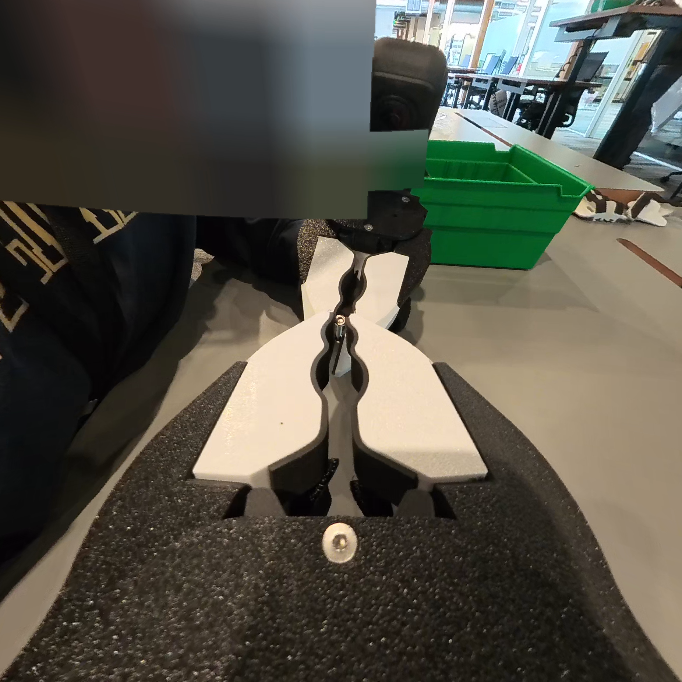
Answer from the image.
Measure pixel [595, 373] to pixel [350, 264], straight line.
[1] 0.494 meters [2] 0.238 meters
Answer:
2
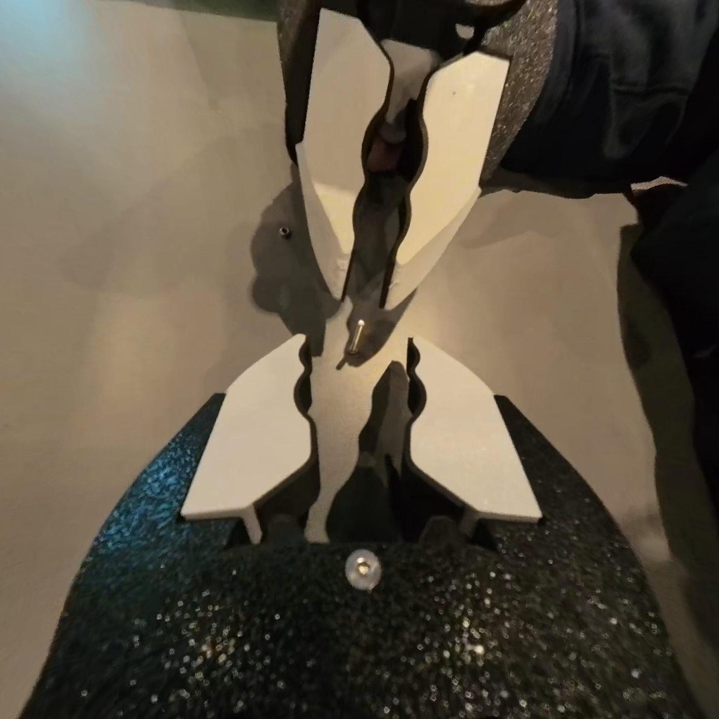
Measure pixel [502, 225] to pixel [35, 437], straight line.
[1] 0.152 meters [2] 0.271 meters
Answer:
2
